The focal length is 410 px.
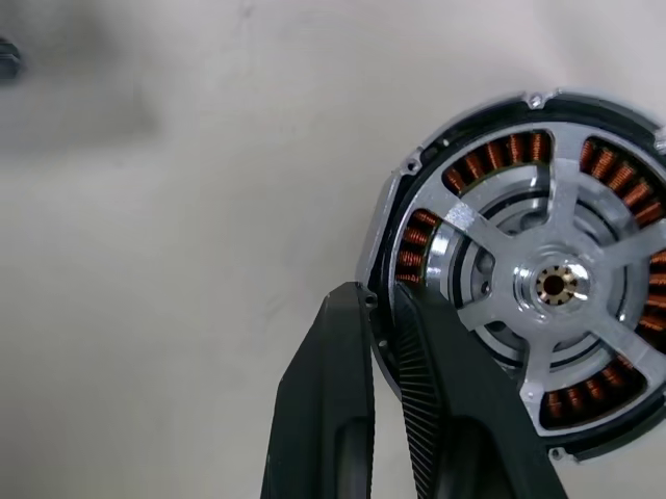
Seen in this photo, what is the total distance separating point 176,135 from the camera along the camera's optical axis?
0.146 meters

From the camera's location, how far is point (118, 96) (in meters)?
0.148

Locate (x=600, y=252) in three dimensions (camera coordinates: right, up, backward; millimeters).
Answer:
(59, 0, -88)

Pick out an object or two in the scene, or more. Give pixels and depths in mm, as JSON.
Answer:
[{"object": "spoked rotor", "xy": [551, 283], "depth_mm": 90}, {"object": "motor housing", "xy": [521, 281], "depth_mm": 90}]

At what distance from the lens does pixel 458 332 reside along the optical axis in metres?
0.071

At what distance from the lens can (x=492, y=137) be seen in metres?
0.093

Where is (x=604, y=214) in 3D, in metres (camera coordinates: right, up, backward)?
(0.061, 0.008, -0.090)

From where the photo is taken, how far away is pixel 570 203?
0.089m

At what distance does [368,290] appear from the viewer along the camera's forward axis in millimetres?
95

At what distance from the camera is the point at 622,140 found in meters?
0.087

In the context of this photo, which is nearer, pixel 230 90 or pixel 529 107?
pixel 529 107

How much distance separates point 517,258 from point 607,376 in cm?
3.4

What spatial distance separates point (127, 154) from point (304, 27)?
8.2 centimetres

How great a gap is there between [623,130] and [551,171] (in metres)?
0.017

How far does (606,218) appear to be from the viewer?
0.090 meters

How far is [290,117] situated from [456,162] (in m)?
0.073

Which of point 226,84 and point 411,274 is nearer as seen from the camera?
point 411,274

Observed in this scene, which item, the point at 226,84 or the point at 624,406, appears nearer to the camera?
the point at 624,406
